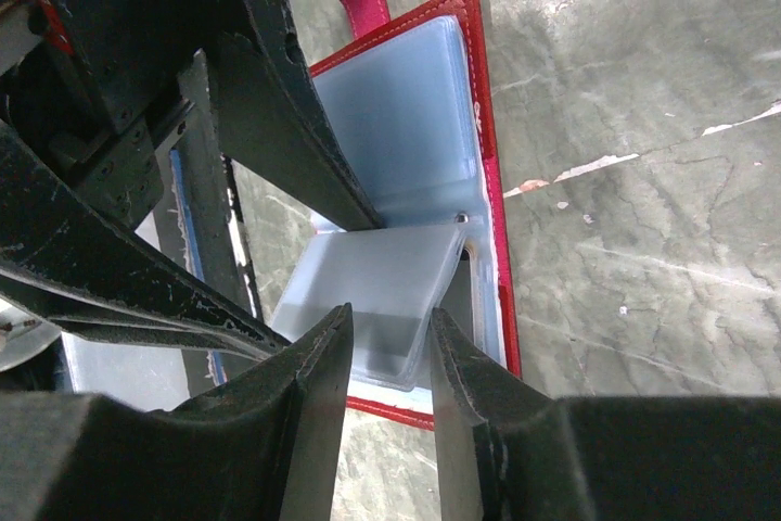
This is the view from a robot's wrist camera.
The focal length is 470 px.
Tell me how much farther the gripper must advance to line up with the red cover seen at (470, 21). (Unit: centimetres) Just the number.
8.1
